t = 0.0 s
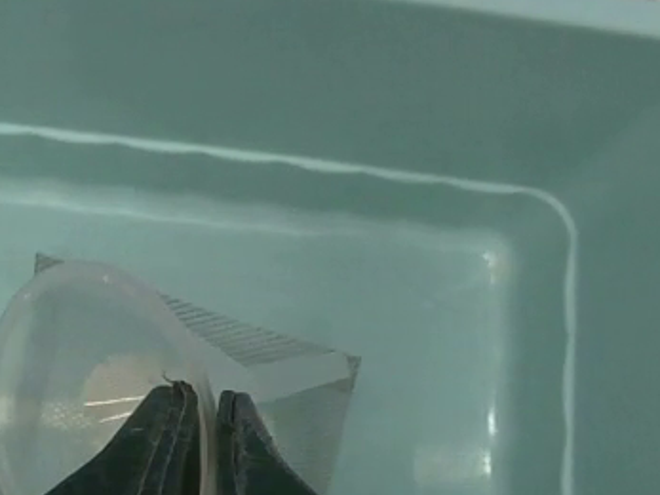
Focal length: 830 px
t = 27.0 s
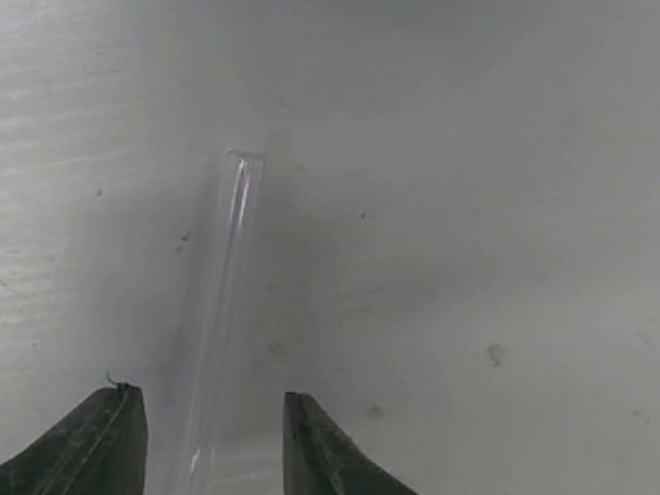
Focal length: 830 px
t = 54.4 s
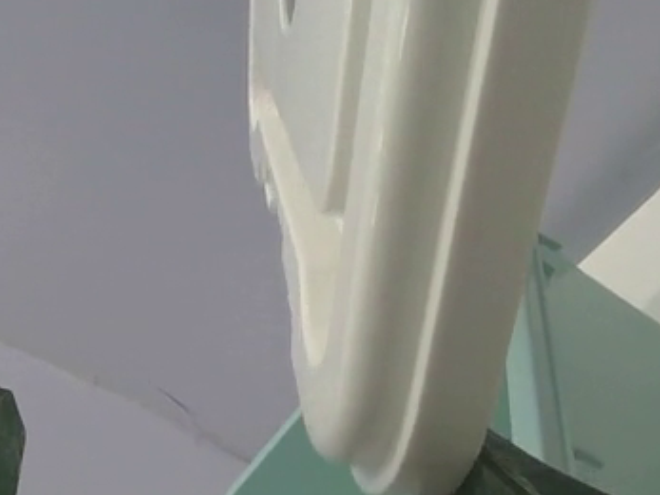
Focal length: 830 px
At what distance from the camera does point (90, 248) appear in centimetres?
68.4 centimetres

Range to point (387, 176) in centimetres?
9.9 centimetres

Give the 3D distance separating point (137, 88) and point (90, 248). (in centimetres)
16.1 centimetres

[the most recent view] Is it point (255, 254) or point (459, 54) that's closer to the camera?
point (459, 54)

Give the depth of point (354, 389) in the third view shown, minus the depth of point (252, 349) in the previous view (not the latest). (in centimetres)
-6.4 centimetres

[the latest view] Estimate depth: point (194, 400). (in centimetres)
77.7 centimetres

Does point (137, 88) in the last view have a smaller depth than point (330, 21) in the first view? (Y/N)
N

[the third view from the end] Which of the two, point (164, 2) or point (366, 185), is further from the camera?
point (366, 185)

